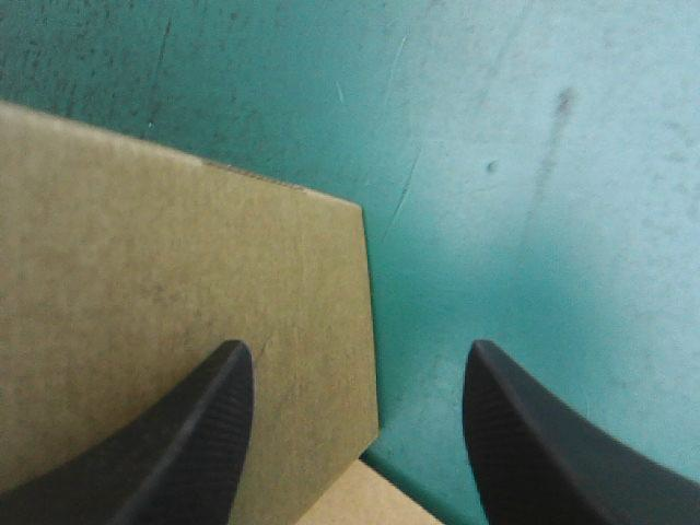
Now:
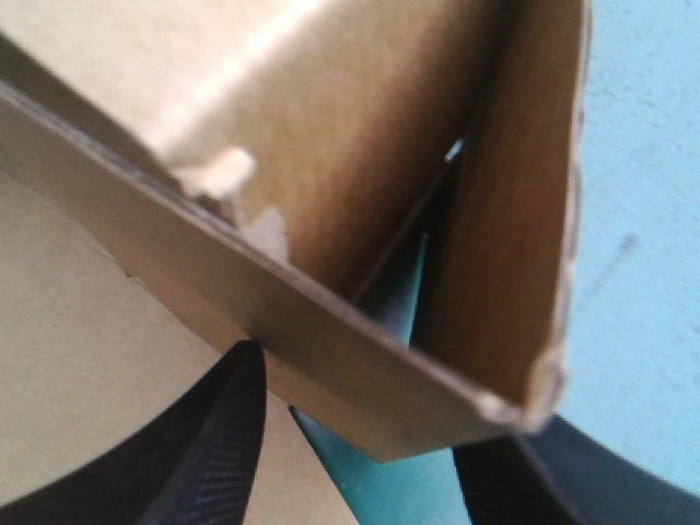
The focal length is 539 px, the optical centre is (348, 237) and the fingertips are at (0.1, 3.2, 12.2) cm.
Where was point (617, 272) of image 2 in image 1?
[564, 140]
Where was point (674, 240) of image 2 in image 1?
[617, 68]
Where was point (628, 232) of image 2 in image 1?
[561, 89]
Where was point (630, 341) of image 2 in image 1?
[604, 209]
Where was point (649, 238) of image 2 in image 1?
[587, 83]
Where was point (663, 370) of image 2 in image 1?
[650, 221]
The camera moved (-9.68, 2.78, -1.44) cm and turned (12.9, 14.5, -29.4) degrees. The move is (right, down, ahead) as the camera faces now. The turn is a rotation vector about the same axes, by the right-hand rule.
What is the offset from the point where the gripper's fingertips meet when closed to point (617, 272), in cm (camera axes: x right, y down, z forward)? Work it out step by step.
Same point in image 1: (564, 140)
Lens distortion: small
With the camera's turn undone = (564, 140) rotated by (-12.9, -14.5, 29.4) degrees = (411, 338)
Disparity in x = 411 − 617 = -206 px
Pixels from centre = 411 − 348 = 63 px
Depth = (focal length × move right − pixels from centre × move ahead) / disparity = (539 × (-9.68) − 63 × (-1.44)) / (-206) = (-5217.52 − (-90.72)) / (-206) = -5126.8 / (-206) = 24.9 cm
Right of the camera = (x − centre x) × depth / focal length = (617 − 348) × 24.9 / 539 = 12.4 cm
Down from the camera = (y − centre y) × depth / focal length = (272 − 237) × 24.9 / 539 = 1.6 cm
Offset = (right, down, depth) − fingertips = (12.4, 1.6, 24.9) − (0.1, 3.2, 12.2) = (12.3, -1.6, 12.7) cm
Is that point where the fingertips would close? no
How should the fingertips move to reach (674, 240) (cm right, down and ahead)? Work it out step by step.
Same point in image 1: (617, 68)
Lens distortion: small
With the camera's turn undone = (617, 68) rotated by (-12.9, -14.5, 29.4) degrees = (477, 303)
Disparity in x = 477 − 674 = -197 px
Pixels from centre = 477 − 348 = 129 px
Depth = (focal length × move right − pixels from centre × move ahead) / disparity = (539 × (-9.68) − 129 × (-1.44)) / (-197) = (-5217.52 − (-185.76)) / (-197) = -5031.76 / (-197) = 25.5 cm
Right of the camera ≈ 15.2 cm
Down from the camera ≈ 0.1 cm
Offset = (right, down, depth) − fingertips = (15.2, 0.1, 25.5) − (0.1, 3.2, 12.2) = (15.1, -3.1, 13.3) cm
Is that point where the fingertips would close? no
